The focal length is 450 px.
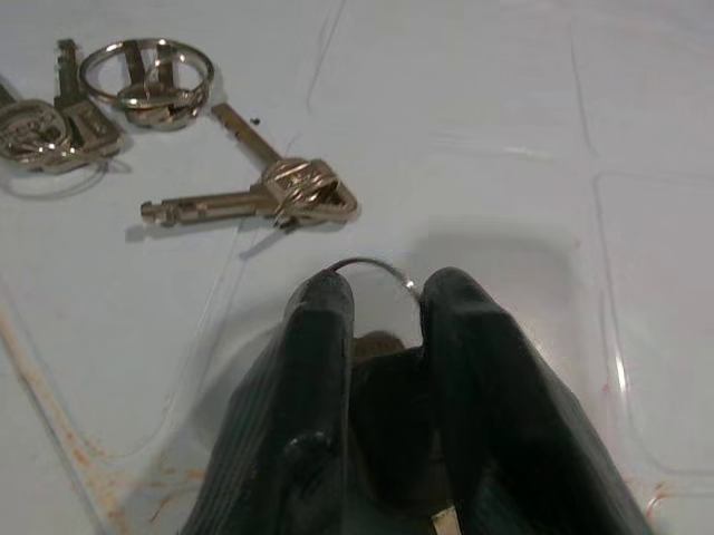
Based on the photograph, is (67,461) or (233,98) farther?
(233,98)

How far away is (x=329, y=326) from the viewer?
0.265 feet

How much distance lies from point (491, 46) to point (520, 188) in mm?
84

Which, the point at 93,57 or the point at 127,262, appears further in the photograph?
the point at 93,57

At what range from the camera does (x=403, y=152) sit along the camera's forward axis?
154 mm

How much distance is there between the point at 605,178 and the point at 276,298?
12.8 centimetres

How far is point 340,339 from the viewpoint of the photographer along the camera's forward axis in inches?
3.08

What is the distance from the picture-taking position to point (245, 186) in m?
0.135

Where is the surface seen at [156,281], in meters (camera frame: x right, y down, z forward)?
(-0.052, 0.006, 0.116)

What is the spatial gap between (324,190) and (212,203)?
0.032m

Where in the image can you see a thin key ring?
(375, 268)

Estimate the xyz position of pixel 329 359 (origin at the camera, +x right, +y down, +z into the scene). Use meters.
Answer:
(-0.005, 0.016, 0.071)

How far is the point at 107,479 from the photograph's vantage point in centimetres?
9.1

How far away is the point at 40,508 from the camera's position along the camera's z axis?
0.087m

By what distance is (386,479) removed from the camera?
0.093m

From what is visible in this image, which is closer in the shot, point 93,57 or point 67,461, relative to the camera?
point 67,461

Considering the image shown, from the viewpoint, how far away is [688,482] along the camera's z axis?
11.1 cm

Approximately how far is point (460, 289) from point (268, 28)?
0.139m
